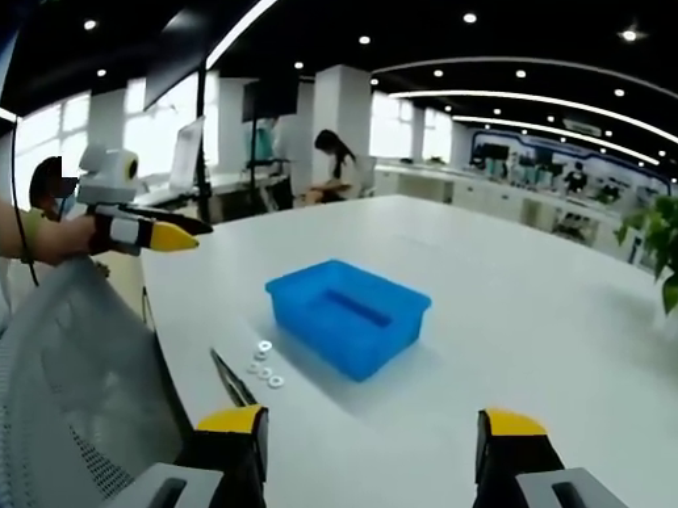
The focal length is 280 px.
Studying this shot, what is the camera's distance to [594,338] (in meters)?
0.272

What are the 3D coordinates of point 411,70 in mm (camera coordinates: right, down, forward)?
(1119, -3156, 3844)

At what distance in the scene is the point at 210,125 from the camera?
145.16 inches

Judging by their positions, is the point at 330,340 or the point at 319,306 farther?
the point at 319,306

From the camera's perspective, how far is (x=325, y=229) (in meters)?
0.749

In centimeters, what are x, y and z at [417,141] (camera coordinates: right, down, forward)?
(158.4, -241.9, 536.6)

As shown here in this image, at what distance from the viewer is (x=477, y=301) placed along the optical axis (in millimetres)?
393

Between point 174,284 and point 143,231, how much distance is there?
26.0 cm

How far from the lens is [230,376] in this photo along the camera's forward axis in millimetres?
253

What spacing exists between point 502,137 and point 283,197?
4.649 meters

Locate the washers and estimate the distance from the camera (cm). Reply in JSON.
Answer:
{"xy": [264, 373], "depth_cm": 26.0}

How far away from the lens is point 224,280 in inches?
18.14

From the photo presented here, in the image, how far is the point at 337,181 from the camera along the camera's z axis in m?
2.444

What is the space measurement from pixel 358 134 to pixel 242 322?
4329 millimetres

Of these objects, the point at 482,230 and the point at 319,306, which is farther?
the point at 482,230

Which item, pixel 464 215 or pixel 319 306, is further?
pixel 464 215

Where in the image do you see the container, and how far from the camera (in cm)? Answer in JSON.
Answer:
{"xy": [347, 311], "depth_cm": 36.4}

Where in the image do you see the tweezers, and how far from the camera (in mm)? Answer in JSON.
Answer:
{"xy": [231, 380], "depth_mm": 248}

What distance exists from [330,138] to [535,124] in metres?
4.479

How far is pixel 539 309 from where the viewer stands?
0.361 meters
